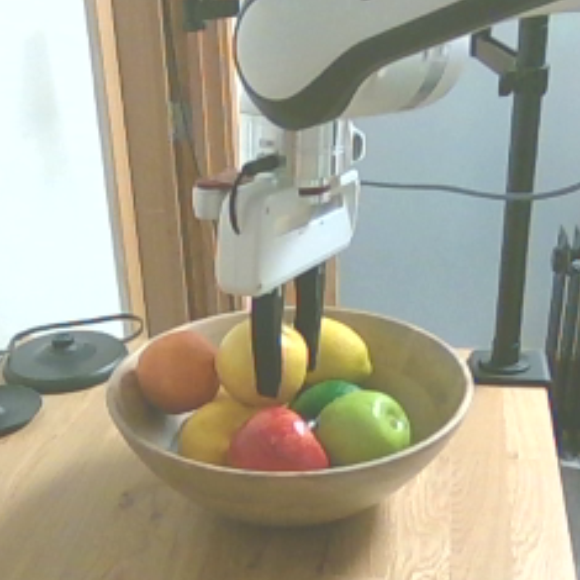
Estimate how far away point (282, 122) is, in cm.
62.7
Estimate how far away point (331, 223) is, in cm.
82.4
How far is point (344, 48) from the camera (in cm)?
57.4
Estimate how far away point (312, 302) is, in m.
0.841
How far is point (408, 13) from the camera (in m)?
0.547
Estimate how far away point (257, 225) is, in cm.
70.4
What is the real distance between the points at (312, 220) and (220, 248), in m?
0.106
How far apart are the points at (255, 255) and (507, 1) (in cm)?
25.1
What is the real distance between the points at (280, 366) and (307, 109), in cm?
24.4
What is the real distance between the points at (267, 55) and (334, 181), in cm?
21.2
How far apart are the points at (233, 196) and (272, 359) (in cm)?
15.4
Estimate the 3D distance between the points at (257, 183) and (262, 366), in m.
0.156
